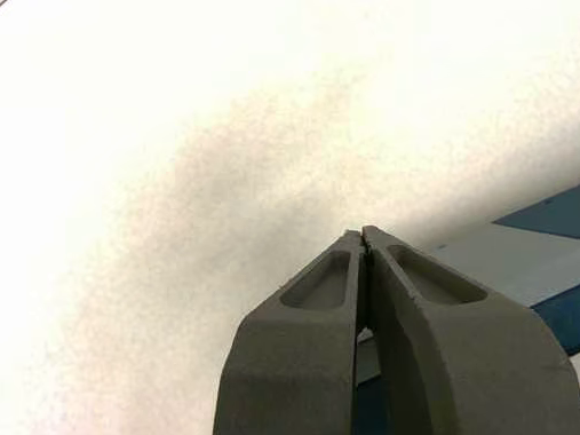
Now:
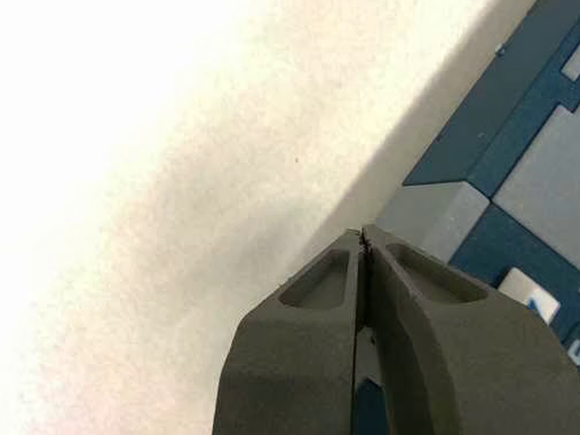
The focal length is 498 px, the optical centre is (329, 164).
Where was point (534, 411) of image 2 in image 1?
on the gripper
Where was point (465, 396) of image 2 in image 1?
on the gripper
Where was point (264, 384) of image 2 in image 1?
on the gripper
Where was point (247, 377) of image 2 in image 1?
on the gripper
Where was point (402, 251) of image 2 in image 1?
on the gripper
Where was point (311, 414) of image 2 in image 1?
on the gripper
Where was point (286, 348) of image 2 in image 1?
on the gripper
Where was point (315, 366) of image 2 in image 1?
on the gripper
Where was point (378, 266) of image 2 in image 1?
on the gripper
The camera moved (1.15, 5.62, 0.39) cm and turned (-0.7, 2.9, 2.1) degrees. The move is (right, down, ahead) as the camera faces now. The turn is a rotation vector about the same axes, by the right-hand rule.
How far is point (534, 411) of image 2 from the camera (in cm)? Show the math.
In image 1: it moves with the camera, so can't triangulate
Estimated depth ≈ 6.9 cm
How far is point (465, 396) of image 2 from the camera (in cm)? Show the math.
In image 1: it moves with the camera, so can't triangulate
Estimated depth ≈ 6.9 cm
